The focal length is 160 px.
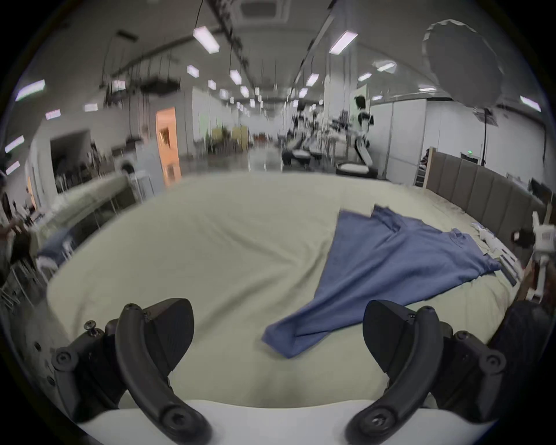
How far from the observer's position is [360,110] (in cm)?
207.3

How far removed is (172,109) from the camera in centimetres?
505.4

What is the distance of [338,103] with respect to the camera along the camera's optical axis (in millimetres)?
4759

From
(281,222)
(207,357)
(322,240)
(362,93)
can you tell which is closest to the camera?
(207,357)

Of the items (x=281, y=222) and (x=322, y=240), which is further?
(x=281, y=222)

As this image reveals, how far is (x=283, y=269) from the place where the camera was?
299mm

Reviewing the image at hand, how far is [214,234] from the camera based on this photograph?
0.398 metres

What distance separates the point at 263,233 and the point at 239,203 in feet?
0.744

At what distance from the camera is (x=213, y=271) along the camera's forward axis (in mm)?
289

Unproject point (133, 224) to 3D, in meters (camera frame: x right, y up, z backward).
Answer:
(-0.521, -0.004, -0.441)

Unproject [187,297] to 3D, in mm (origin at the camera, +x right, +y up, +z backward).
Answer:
(-152, -124, -230)

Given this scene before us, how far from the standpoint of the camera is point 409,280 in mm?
244

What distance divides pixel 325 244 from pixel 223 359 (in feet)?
1.012

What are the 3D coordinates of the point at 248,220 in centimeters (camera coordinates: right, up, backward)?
(-8.5, 0.9, -46.8)

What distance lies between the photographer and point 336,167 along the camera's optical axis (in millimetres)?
2696

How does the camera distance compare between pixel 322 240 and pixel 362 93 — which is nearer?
pixel 322 240

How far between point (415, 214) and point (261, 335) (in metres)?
0.734

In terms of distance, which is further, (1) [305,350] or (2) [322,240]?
(2) [322,240]

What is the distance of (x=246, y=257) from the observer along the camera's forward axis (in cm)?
32.9

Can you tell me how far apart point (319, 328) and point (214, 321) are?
14.9 centimetres

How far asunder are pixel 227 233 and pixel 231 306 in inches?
8.46

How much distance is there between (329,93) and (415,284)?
6.779m

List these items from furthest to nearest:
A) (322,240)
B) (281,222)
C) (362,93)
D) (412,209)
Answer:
(362,93) → (412,209) → (281,222) → (322,240)
